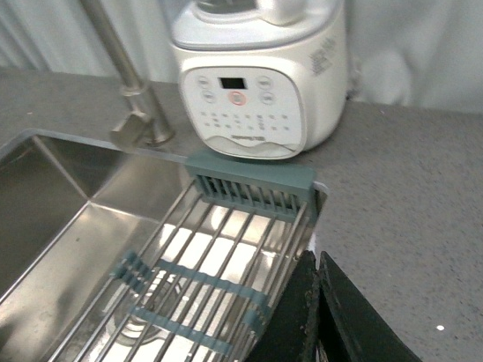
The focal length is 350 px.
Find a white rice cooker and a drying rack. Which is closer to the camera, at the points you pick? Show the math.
White rice cooker: at (256, 79), depth ≈ 36.9 cm
Drying rack: at (216, 273), depth ≈ 47.1 cm
Depths: 36.9 < 47.1
Closer to the camera: white rice cooker
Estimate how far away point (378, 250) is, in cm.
36.5
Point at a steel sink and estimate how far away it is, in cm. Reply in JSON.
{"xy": [49, 211], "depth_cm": 69.5}
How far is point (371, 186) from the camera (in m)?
0.425
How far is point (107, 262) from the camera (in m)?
0.645
